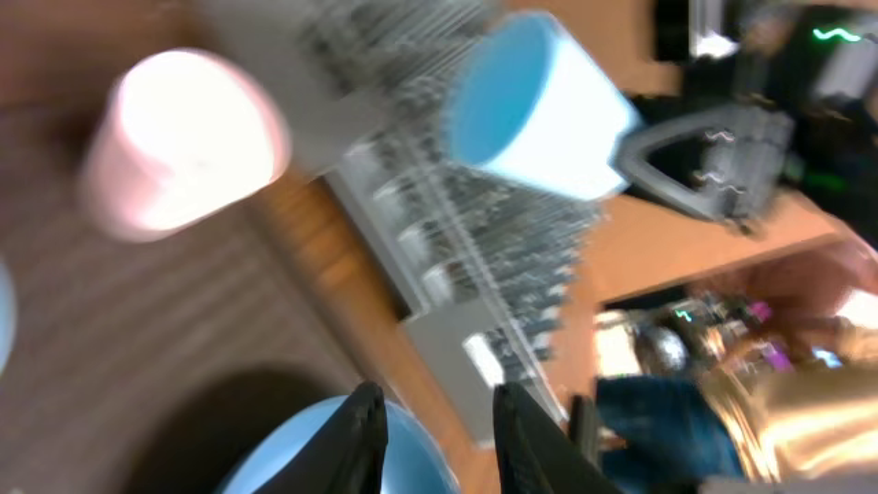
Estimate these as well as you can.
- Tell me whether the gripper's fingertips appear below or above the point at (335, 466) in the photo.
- In the photo, the gripper's fingertips are above the point at (335, 466).
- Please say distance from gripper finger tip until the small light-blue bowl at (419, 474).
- Looks like 259 mm.
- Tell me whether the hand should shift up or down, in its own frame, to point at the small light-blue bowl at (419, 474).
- It's down in the gripper's frame.
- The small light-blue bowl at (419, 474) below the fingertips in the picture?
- Yes.
